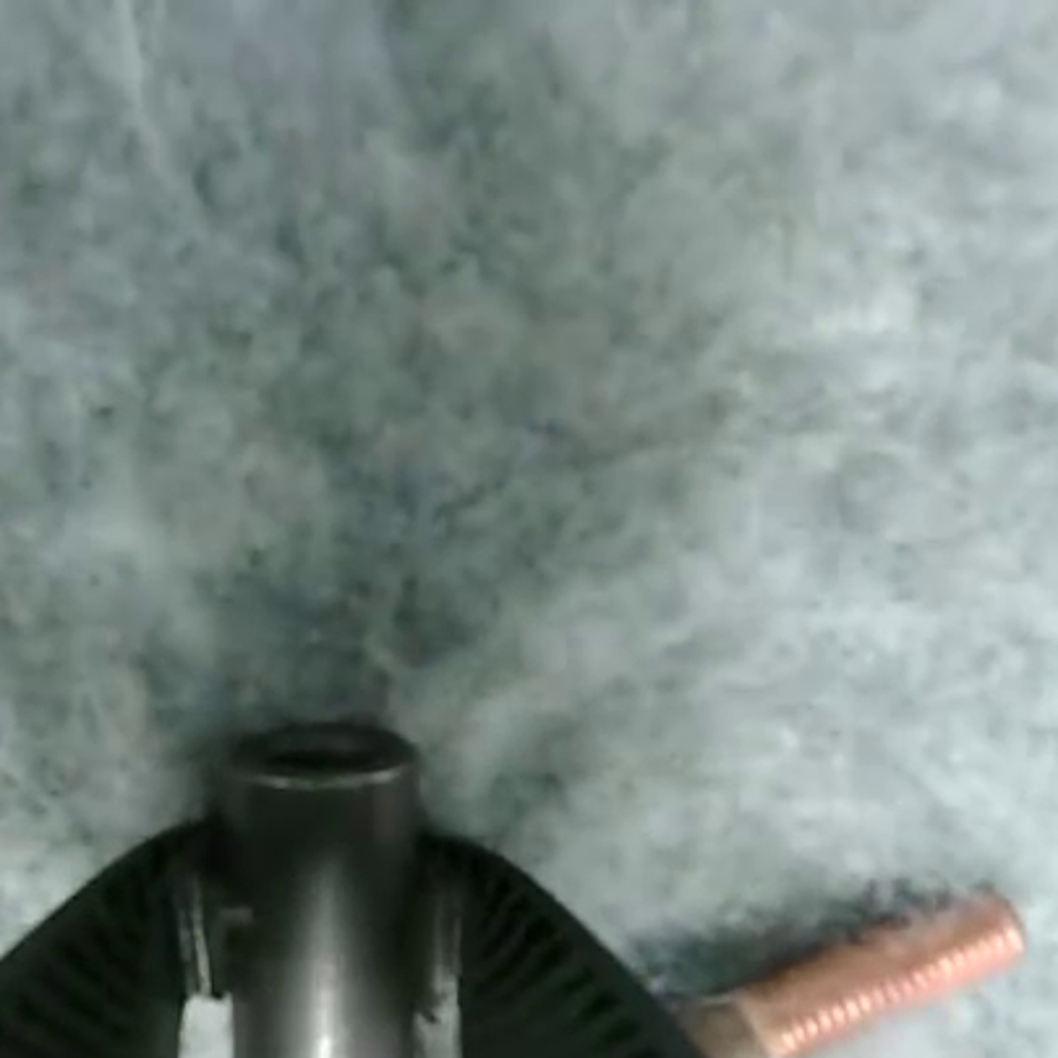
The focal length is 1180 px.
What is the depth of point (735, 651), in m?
0.110
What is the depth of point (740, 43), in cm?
9.5
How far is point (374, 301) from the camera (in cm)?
9.9
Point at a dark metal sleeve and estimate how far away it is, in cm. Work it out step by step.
Position in the image: (320, 834)
Endpoints: (228, 932), (414, 932)
Size in pixels = 414 − 228 = 186 px
True size ≈ 1.7 cm
Distance = focal length × true size ÷ size in pixels = 1180 × 1.7 ÷ 186 = 10.8 cm
